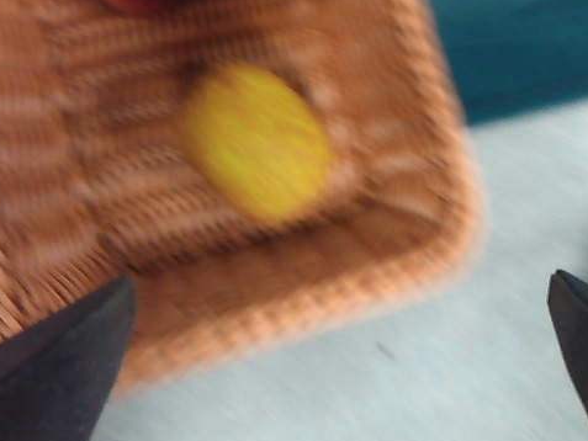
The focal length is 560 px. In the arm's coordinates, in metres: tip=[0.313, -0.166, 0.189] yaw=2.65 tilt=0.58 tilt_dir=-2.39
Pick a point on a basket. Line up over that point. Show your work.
Basket: at (338, 283)
Going straight down, the gripper lands at: (291, 277)
Offset right in the image ≈ 0.018 m
Offset up in the image ≈ -0.003 m
Image right, in the arm's axes = (cos(yaw), sin(yaw)) = (cos(2.65), sin(2.65)) = (-0.882, 0.472)
Image up, in the arm's axes = (-sin(yaw), cos(yaw)) = (-0.472, -0.882)
Move = offset right · image right + offset up · image up = 0.018 · (-0.882, 0.472) + (-0.003) · (-0.472, -0.882) = (-0.014, 0.011) m
Target = tip + move = (0.313, -0.166) + (-0.014, 0.011) = (0.299, -0.155) m
Distance to move = √((-0.014)² + 0.011²) = 0.018 m
Already lined up (within 0.02 m)? 0.018 < 0.02, so yes
